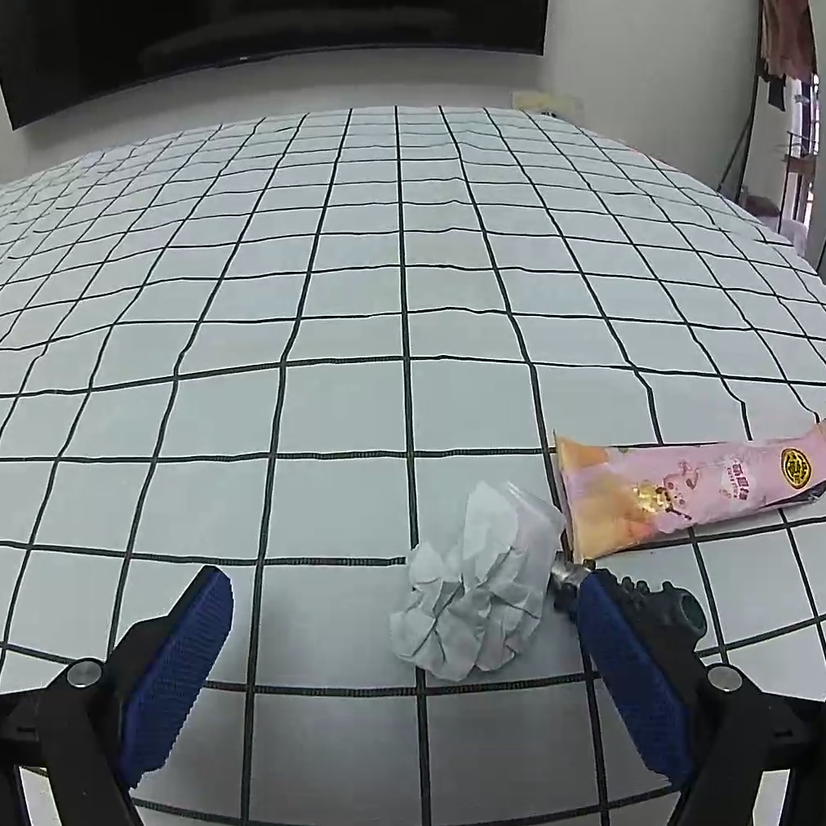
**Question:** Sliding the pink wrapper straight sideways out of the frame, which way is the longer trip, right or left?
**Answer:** Left.

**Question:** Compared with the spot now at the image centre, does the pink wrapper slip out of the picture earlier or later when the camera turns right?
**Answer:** Later.

